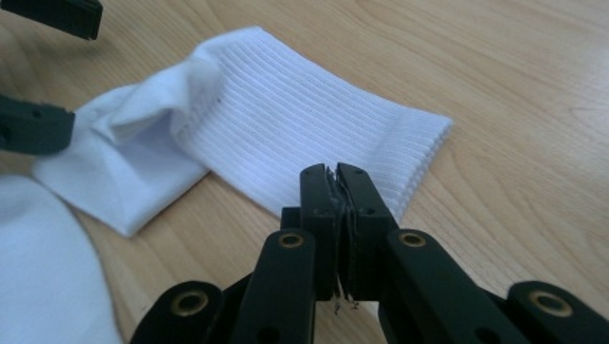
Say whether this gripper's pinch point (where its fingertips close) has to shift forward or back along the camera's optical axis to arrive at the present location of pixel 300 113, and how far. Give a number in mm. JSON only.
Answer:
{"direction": "forward", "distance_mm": 30}

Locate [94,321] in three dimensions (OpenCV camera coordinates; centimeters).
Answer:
(-7.8, 5.6, 11.6)

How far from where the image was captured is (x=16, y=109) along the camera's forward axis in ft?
0.388

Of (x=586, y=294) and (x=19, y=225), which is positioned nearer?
(x=586, y=294)

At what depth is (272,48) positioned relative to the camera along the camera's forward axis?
0.150 m

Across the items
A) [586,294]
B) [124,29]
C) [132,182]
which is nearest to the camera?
[586,294]

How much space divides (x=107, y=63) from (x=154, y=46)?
0.096 ft

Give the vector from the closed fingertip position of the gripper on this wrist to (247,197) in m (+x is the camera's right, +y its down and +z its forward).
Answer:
(-0.033, 0.004, 0.021)

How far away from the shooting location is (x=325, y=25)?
6.96 inches

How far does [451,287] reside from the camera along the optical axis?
0.055 meters

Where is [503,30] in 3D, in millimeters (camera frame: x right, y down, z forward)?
(103, -73, 160)

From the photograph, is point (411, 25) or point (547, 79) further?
point (411, 25)

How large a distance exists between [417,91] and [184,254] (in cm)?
12.7

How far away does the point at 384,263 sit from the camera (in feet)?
0.233

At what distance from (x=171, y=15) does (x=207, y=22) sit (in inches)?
1.08

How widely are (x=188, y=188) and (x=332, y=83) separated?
8.2cm

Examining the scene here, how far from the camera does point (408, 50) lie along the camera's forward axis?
0.529 feet

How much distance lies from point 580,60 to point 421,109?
0.081 m

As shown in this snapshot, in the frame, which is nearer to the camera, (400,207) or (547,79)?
(400,207)

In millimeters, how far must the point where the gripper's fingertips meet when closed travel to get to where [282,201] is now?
21

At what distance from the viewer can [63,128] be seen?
12.8 cm

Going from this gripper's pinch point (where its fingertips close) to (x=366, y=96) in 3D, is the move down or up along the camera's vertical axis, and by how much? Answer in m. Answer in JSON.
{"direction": "up", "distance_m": 0.042}

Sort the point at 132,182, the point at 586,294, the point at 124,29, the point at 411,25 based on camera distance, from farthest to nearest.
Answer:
the point at 124,29 → the point at 411,25 → the point at 132,182 → the point at 586,294

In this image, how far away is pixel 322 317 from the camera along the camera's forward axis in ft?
0.355

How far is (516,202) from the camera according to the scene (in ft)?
0.392

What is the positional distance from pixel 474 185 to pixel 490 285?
0.038 meters

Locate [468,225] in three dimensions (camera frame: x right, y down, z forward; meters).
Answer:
(0.062, 0.021, 0.118)
